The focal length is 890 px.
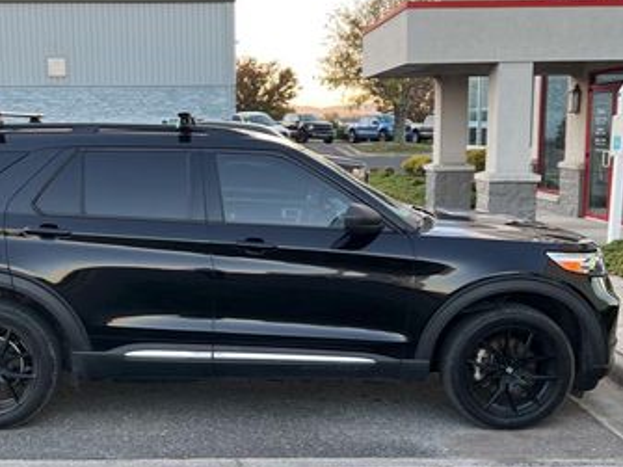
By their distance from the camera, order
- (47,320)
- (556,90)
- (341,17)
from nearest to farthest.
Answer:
(47,320)
(556,90)
(341,17)

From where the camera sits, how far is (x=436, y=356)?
5181 mm

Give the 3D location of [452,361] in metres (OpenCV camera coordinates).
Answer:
(0.80, 0.74, 5.11)

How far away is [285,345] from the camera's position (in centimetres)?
499

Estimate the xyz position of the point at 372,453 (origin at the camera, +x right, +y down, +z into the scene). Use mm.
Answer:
(325, 1171, 4716)

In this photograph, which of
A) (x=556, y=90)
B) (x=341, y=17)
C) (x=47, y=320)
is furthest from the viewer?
(x=341, y=17)

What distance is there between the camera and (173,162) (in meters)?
5.11

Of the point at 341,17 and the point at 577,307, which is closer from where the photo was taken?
the point at 577,307

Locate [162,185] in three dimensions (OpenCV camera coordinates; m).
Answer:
(-0.86, -0.28, 5.08)

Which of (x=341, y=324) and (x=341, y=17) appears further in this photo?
(x=341, y=17)

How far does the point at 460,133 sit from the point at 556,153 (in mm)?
2318

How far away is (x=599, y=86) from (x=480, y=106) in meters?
21.3

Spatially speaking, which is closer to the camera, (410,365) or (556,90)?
(410,365)

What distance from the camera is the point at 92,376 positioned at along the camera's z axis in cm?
496

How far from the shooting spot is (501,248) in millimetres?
5149

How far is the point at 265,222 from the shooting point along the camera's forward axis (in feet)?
16.5

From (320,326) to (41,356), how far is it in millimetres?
1583

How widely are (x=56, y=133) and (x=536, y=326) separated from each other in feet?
9.85

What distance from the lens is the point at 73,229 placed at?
4.94m

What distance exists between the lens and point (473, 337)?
5.10 m

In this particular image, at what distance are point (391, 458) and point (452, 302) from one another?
99cm

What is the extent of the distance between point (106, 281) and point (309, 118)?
5356 cm

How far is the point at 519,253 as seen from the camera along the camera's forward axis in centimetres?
515
